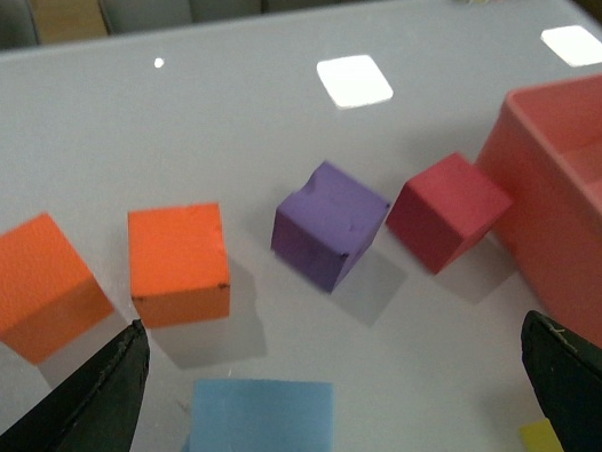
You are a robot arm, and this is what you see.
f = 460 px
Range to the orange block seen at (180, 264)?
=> It's about 27.6 centimetres away.
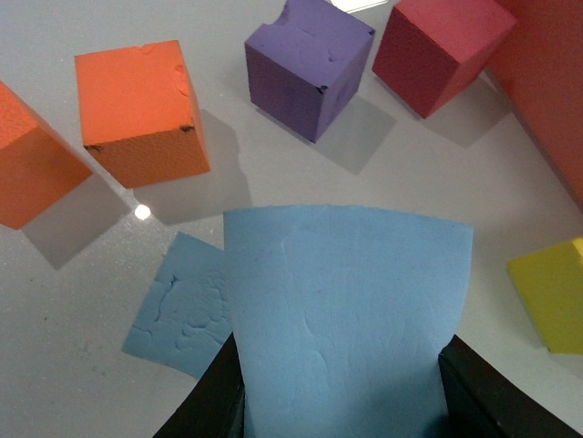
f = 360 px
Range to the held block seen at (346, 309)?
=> It's about 7.6 centimetres away.
